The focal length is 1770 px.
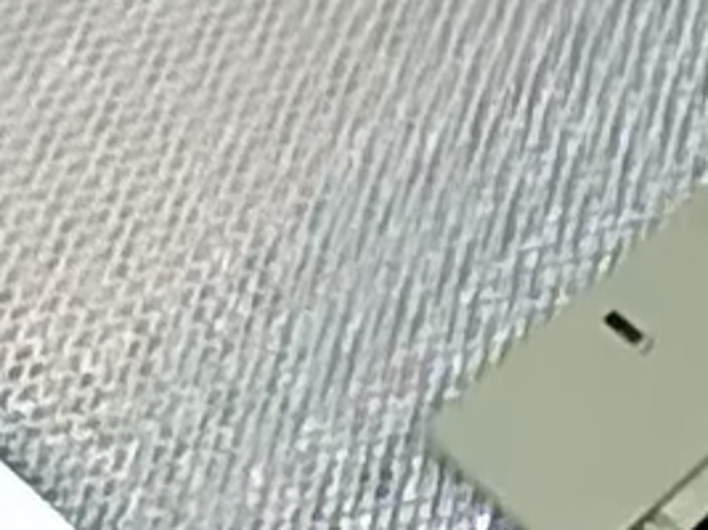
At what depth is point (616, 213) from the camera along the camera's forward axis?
35.4 centimetres

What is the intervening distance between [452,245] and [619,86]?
5.2cm

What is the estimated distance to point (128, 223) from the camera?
35.0 centimetres

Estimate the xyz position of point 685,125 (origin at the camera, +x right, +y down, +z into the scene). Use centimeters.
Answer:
(6.8, -2.8, 36.4)

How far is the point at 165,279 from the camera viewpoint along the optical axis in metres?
0.343

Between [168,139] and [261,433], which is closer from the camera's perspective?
[261,433]

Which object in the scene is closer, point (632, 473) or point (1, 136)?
point (632, 473)

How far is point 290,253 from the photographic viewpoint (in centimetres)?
34.8

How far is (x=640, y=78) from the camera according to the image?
37.1 centimetres

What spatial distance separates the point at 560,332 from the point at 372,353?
3.6cm

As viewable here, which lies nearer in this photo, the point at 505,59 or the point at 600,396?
the point at 600,396

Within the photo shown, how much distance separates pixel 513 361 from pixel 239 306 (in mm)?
54

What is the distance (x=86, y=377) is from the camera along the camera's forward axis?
0.331 metres

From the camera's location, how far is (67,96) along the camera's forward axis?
36.9cm

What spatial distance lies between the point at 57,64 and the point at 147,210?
0.044 meters

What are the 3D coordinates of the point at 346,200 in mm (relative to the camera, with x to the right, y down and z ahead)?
(-2, -13, 355)

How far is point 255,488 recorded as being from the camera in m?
0.321

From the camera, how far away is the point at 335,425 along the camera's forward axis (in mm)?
328

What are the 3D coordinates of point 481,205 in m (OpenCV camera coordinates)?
(0.025, -0.012, 0.354)

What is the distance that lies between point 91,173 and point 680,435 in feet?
0.418

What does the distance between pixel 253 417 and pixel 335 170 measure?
0.058m
